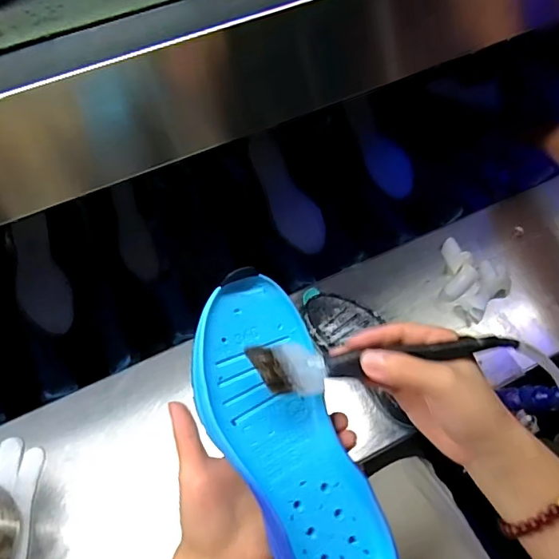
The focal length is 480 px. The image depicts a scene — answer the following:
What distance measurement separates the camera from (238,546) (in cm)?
32.7

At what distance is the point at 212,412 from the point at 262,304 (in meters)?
0.083

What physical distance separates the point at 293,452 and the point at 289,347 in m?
0.078

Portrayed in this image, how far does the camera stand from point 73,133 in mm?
790

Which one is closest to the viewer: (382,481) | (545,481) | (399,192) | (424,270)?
(545,481)

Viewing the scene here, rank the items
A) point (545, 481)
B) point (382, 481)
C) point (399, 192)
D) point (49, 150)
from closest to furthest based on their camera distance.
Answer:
point (545, 481) < point (382, 481) < point (49, 150) < point (399, 192)

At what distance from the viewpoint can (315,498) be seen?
1.087ft

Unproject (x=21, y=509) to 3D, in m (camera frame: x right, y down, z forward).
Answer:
(-0.293, 0.262, 0.550)

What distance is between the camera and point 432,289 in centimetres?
68.7

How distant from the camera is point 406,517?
0.542m

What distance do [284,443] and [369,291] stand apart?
40.7 cm

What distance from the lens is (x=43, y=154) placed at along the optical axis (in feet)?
2.549

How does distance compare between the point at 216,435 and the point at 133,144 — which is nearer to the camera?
the point at 216,435

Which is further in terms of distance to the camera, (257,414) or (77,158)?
(77,158)

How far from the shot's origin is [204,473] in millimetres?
330

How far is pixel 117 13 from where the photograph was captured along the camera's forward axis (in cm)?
34.4

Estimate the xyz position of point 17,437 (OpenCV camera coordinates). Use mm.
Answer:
(-323, 194, 597)

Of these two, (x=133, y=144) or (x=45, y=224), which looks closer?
(x=45, y=224)

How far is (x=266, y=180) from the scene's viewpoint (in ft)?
2.583

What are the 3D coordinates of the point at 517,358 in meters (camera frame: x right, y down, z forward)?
(0.314, 0.105, 0.637)

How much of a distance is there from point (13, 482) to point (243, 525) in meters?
0.375

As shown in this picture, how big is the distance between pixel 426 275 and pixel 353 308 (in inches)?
5.09

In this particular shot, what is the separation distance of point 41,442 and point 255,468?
0.391 metres
